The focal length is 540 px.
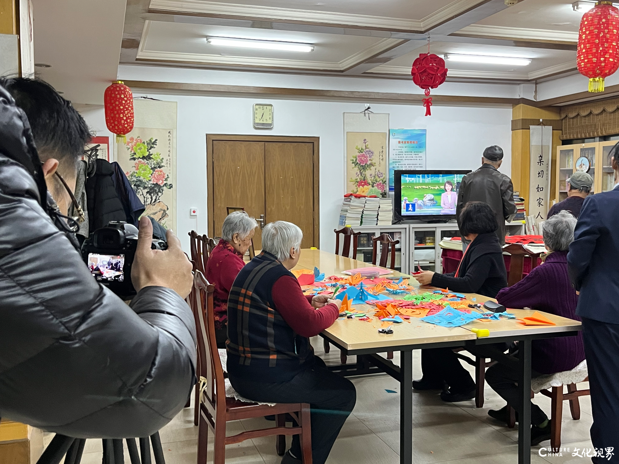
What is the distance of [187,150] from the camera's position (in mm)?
6918

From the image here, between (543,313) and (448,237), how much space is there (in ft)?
17.5

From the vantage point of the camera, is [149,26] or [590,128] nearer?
[149,26]

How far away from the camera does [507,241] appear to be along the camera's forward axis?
229 inches

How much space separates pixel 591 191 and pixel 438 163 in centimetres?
204

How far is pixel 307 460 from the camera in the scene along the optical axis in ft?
7.66

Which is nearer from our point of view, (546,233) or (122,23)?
(546,233)

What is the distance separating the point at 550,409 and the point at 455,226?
181 inches

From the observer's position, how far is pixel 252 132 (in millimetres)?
7153

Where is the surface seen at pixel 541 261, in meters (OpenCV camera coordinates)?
(2.08, 0.27, 4.87)

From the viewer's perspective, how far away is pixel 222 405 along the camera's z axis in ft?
7.52

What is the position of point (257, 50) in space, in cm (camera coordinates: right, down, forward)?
(-60, -211, 634)

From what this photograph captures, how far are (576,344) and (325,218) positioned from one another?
5062 mm

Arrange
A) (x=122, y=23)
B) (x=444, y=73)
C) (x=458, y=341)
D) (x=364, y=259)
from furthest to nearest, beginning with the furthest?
(x=364, y=259)
(x=444, y=73)
(x=122, y=23)
(x=458, y=341)

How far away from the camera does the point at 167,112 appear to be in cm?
679

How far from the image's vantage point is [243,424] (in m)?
3.21

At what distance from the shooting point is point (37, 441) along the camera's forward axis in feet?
7.27

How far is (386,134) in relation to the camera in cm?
769

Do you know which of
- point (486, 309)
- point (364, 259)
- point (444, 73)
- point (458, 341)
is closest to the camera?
point (458, 341)

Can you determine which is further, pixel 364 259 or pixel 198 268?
pixel 364 259

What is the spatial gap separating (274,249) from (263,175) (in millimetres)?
4872

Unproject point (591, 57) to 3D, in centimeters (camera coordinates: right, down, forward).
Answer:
(194, -121, 375)

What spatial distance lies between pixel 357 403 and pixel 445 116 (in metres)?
5.57
